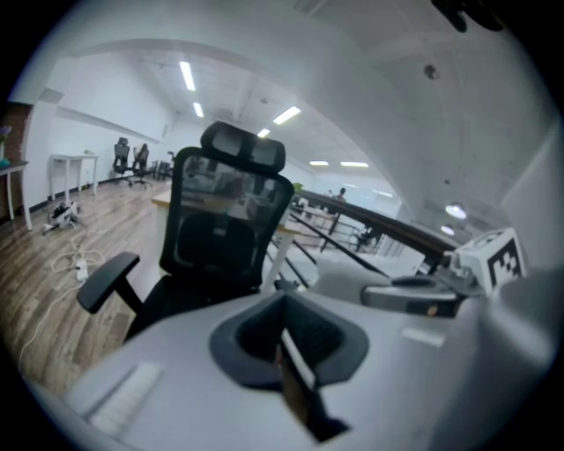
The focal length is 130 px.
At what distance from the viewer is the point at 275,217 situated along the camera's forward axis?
58.7cm

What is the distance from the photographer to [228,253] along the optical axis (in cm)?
52.8

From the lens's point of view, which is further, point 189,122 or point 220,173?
point 189,122

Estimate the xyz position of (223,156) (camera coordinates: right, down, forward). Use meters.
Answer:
(-0.239, -0.285, 0.477)

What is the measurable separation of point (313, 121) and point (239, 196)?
445.1 centimetres

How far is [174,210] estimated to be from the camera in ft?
1.410

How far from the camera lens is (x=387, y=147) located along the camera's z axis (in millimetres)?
1604

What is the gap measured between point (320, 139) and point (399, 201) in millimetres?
3746

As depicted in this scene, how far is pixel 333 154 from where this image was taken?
15.788 feet

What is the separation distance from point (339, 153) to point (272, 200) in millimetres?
5369

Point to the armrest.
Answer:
(107, 277)

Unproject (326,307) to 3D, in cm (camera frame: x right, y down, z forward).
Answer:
(2.8, 5.2, 7.5)

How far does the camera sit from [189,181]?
1.458ft

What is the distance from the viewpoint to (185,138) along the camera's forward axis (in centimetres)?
410.0

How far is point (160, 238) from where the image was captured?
0.515 metres

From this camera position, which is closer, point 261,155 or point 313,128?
point 261,155

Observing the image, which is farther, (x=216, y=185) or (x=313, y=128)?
(x=313, y=128)

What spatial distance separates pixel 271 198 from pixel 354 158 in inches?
220.95
